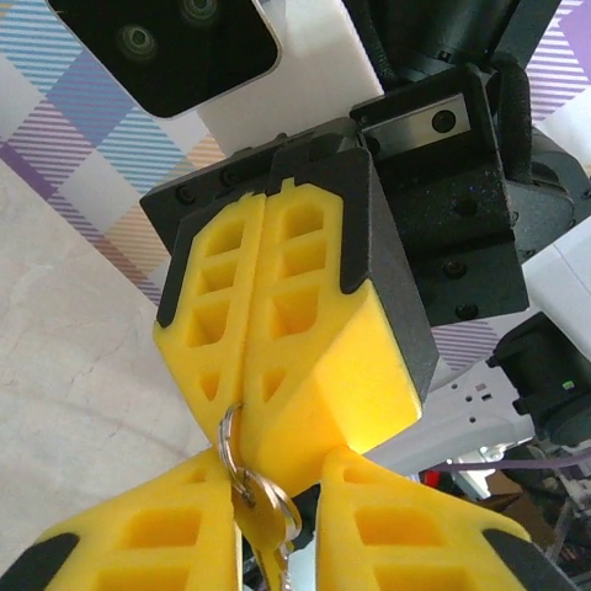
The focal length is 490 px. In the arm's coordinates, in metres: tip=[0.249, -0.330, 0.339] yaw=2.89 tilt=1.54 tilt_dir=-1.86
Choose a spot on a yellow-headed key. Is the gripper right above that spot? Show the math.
Yellow-headed key: at (262, 521)
Spot straight below the gripper: (277, 480)
Offset right in the picture: about -0.003 m
Offset up in the picture: about -0.010 m
Picture right, in the arm's axes = (cos(yaw), sin(yaw)) = (cos(2.89), sin(2.89)) = (-0.969, 0.249)
Picture up, in the arm's axes = (-sin(yaw), cos(yaw)) = (-0.249, -0.969)
Move = offset right * picture right + offset up * picture up = -0.003 * (-0.969, 0.249) + (-0.010) * (-0.249, -0.969) = (0.005, 0.009) m
Target = tip + move = (0.249, -0.330) + (0.005, 0.009) = (0.254, -0.321) m
Distance to move = sqrt(0.005^2 + 0.009^2) = 0.010 m
Lined up (within 0.02 m)? 0.010 < 0.02, so yes
